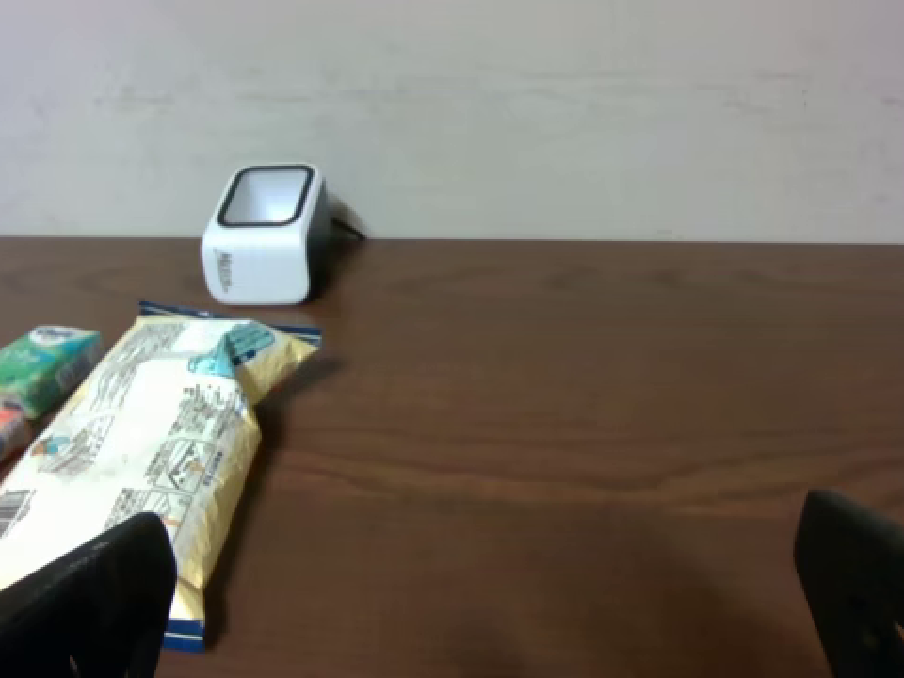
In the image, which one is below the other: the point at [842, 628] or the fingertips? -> The point at [842, 628]
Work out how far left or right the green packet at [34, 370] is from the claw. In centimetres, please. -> Left: 28.1 cm
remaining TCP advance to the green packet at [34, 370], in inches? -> About 10.6 in
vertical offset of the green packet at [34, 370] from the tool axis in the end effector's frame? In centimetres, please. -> Down: 10.9 cm
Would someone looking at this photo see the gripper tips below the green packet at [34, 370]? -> Yes
